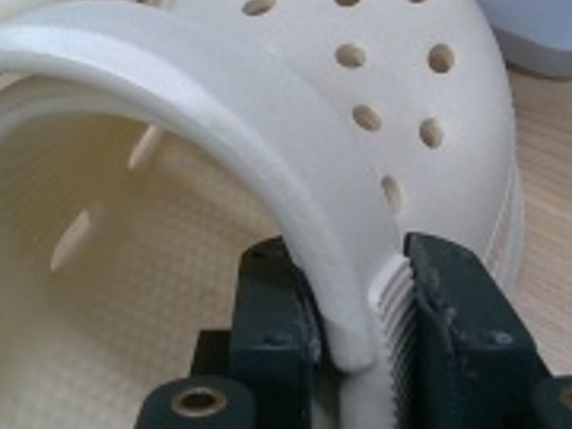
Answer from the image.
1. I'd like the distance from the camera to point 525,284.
7.4 inches
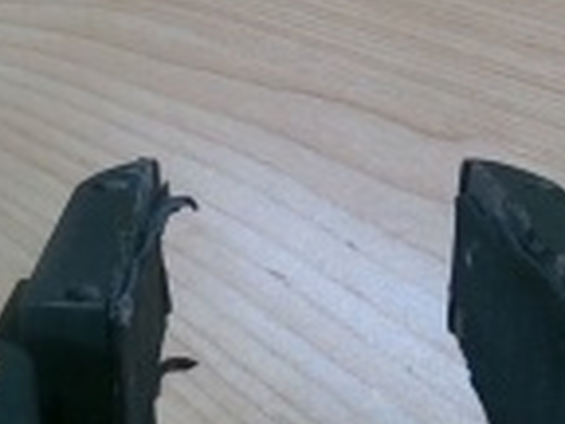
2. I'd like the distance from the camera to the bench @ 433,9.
8.5 inches
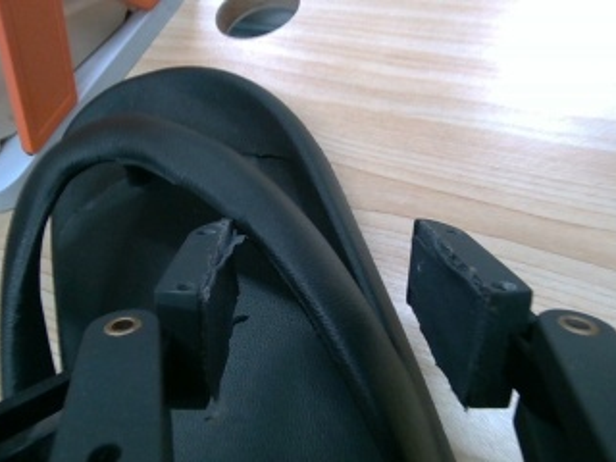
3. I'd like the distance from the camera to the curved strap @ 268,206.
3.7 inches
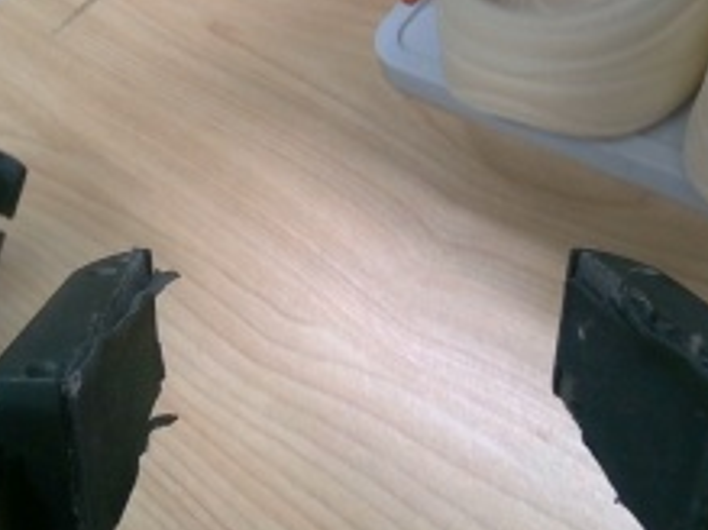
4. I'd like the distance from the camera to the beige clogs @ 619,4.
7.4 inches
